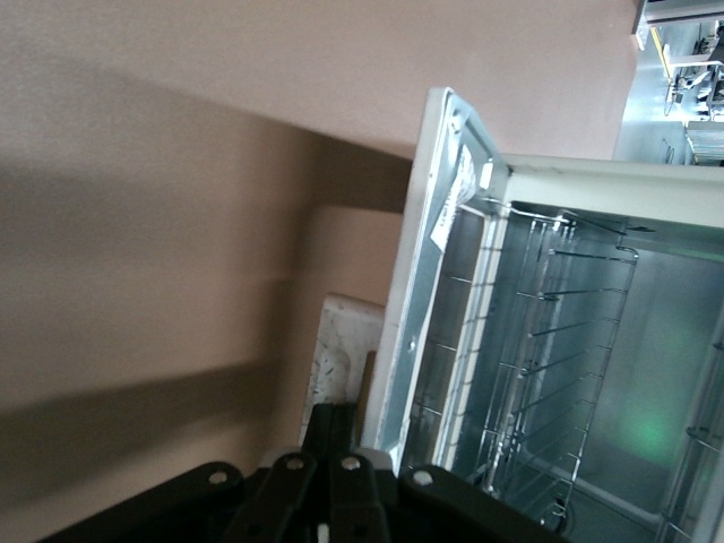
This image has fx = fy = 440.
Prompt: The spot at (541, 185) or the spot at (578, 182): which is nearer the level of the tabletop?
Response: the spot at (541, 185)

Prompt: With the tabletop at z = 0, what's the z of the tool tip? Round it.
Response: 3 inches

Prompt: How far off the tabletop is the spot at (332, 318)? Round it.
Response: 2 inches

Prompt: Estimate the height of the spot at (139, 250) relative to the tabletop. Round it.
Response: 0 inches

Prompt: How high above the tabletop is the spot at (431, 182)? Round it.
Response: 4 inches

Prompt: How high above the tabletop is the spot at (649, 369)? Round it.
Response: 5 inches

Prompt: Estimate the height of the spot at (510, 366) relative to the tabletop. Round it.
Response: 2 inches

